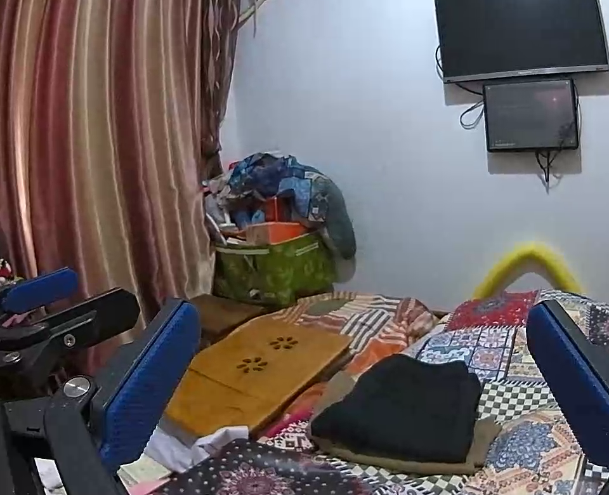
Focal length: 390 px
Give the depth of the olive garment at pixel (484, 439) relative to the camera. Measure in meters. Answer in JSON.
Answer:
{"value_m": 0.50}
I want to know how far the wooden board at pixel (259, 366) is from the spot at pixel (350, 95). Measure in meters. Answer in JSON.
Answer:
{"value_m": 1.45}
Does the spot at pixel (96, 131) or the wooden board at pixel (259, 366) sit farther from the camera? Answer in JSON.
Answer:
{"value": "spot at pixel (96, 131)"}
Has the spot at pixel (569, 191) got more than 3.1 m of space between it and the camera? Answer in JSON.
Answer:
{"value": false}
depth from camera for the spot at pixel (350, 95)
Measure in meters. Answer in JSON.
Answer:
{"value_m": 1.87}
Tell me the distance between the camera and the spot at pixel (297, 37). Measure in meters. Answer in JSON.
Answer:
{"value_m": 1.99}
Using depth, how far is the spot at pixel (96, 131) from the olive garment at pixel (484, 439)? Measure in meters. Answer in JSON.
Answer:
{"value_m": 1.77}
What's the distance to the spot at pixel (56, 225) from the camera position? Measure in meters. Answer in JSON.
Answer:
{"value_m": 1.37}
